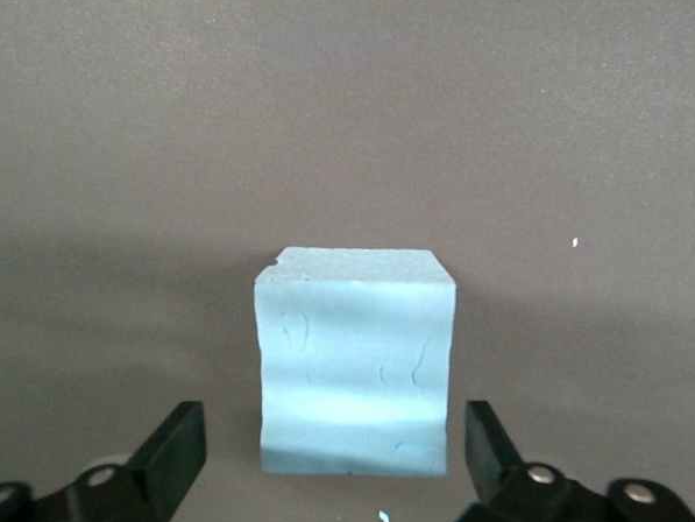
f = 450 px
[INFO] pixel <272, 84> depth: 0.176 meters.
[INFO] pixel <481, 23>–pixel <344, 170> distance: 0.077 meters.
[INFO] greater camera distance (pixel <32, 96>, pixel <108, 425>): Pixel <108, 425>.
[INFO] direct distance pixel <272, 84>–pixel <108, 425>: 0.170 meters.
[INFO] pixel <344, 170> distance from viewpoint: 0.183 meters.
